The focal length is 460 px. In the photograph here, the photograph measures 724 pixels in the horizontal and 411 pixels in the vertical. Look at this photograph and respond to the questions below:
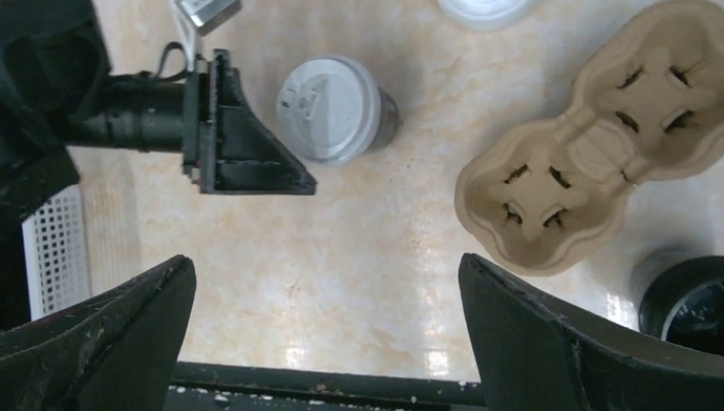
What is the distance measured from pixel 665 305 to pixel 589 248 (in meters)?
0.06

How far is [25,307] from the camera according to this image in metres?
0.59

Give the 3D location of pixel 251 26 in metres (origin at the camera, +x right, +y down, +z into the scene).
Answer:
(-0.122, -0.196, 0.487)

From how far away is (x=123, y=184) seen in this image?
565mm

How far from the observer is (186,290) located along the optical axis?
13.7cm

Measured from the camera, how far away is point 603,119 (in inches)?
12.81

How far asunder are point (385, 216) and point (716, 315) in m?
0.27

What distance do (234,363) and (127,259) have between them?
0.646ft

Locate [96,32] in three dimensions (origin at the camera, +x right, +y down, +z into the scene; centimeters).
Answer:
(-17.3, -11.3, 28.2)

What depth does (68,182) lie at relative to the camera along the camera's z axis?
328 mm

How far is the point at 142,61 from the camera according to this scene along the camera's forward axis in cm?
53.7

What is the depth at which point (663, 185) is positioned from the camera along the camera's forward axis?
0.39 m

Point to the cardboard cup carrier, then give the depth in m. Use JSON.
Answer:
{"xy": [618, 132], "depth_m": 0.323}

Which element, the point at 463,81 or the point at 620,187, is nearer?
the point at 620,187

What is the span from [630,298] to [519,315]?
362mm

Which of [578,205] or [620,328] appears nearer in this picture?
[620,328]

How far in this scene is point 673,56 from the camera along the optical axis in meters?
0.34

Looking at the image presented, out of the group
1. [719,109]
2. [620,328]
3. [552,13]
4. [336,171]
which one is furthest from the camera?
[336,171]
